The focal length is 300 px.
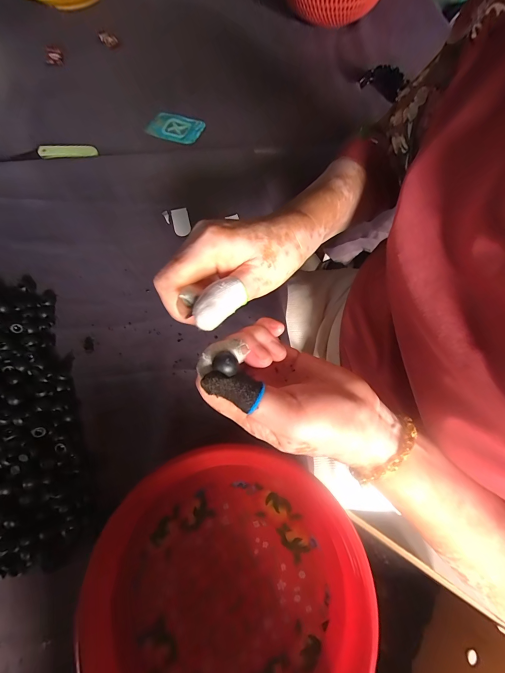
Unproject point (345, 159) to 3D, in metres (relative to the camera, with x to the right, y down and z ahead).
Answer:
(0.091, -0.173, 0.294)

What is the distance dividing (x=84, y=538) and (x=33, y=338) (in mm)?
218

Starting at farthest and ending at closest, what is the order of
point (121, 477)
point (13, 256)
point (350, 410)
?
point (13, 256) > point (121, 477) > point (350, 410)

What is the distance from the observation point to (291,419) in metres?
0.173

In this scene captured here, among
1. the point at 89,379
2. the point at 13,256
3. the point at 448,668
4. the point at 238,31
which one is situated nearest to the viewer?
the point at 89,379

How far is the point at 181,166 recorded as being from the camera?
18.58 inches

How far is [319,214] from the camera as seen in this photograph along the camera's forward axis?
0.234 meters

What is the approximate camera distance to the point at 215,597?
0.879 feet

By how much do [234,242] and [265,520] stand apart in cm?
26.0

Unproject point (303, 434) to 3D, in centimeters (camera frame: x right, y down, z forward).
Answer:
(3.0, 5.7, 17.3)

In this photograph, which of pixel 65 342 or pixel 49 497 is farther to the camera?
pixel 65 342

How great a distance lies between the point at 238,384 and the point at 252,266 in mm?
77

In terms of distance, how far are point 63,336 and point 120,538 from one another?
0.231 metres

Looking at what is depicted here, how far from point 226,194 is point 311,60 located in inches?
12.65

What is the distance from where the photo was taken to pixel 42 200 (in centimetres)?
43.2

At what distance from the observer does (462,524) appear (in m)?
0.192

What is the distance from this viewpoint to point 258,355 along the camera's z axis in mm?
193

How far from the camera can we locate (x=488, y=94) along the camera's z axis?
18.4 centimetres

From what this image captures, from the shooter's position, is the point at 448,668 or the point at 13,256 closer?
the point at 13,256

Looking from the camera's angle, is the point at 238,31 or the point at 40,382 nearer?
the point at 40,382

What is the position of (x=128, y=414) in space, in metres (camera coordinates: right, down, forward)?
(-0.134, 0.084, 0.323)

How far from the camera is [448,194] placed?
0.674 feet
